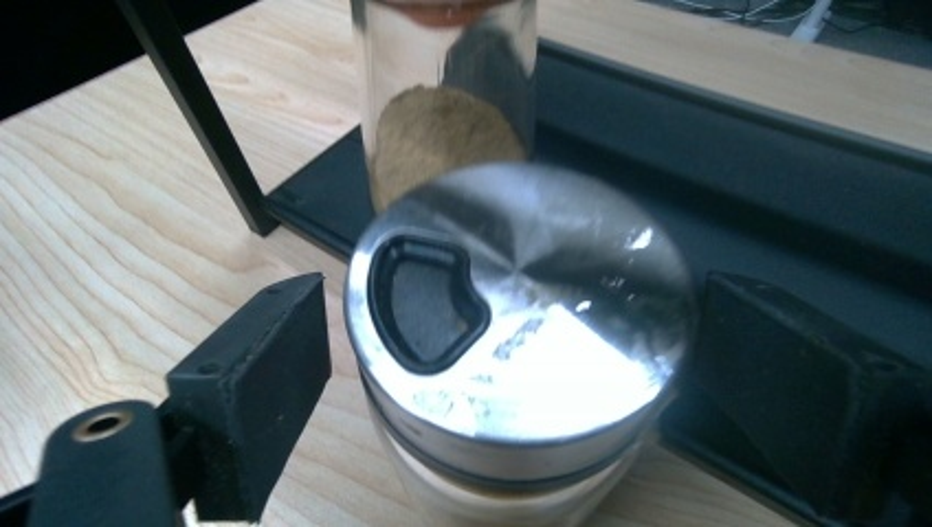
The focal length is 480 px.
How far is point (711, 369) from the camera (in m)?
0.092
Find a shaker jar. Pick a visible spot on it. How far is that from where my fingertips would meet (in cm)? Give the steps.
Where the fingertips would meet: at (503, 291), depth ≈ 11.2 cm
Shaker jar: at (517, 352), depth ≈ 6.3 cm
Ahead = object depth - fingertip depth = 6.3 - 11.2 = -4.9 cm
Right of the fingertips ≈ -0.2 cm
Down from the fingertips ≈ 0.5 cm
Total distance = sqrt(ahead^2 + right^2 + down^2) = sqrt((-4.9)^2 + (-0.2)^2 + 0.5^2) = 4.9 cm
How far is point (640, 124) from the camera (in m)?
0.254
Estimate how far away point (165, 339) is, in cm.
18.7
